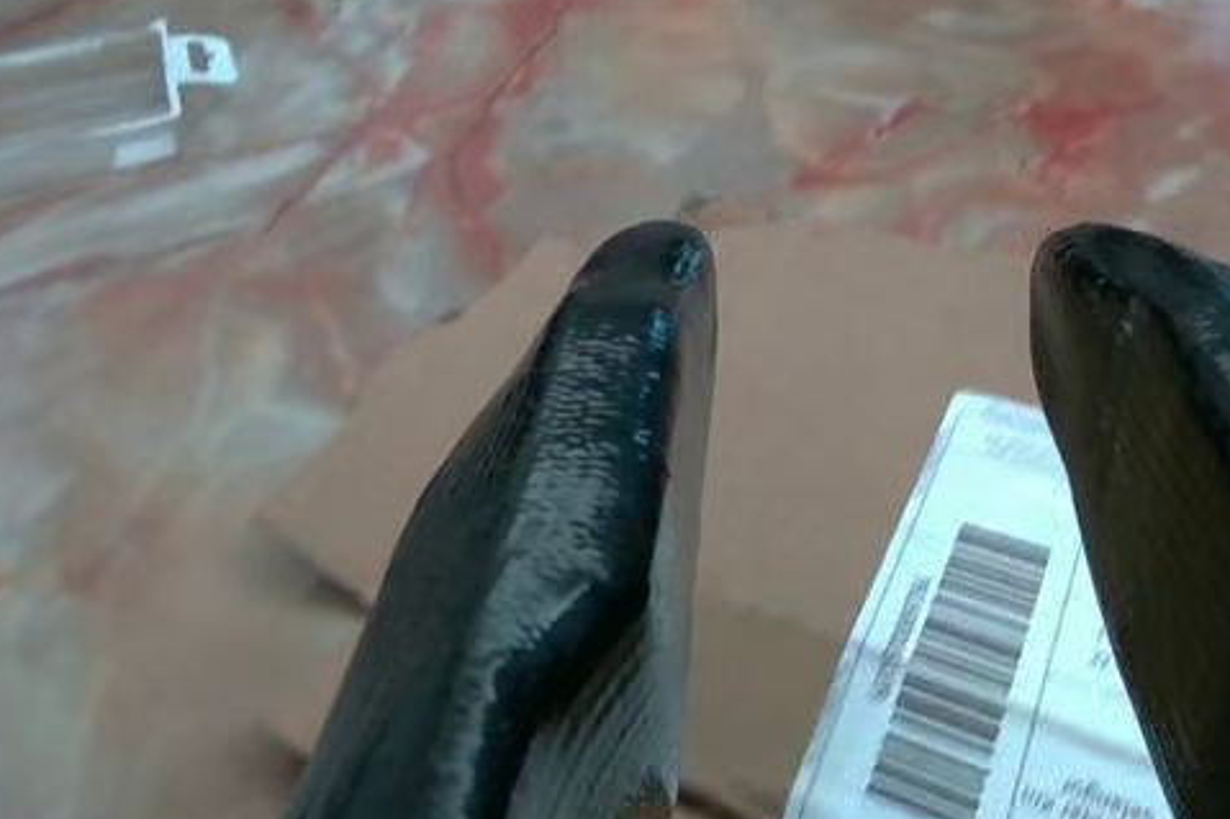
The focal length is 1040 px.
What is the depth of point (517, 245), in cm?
29.4
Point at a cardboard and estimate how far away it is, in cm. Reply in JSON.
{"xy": [856, 332], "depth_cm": 23.4}
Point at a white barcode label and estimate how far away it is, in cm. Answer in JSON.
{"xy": [930, 768], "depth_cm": 14.8}
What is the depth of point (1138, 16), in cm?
38.7
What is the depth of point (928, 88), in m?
0.349
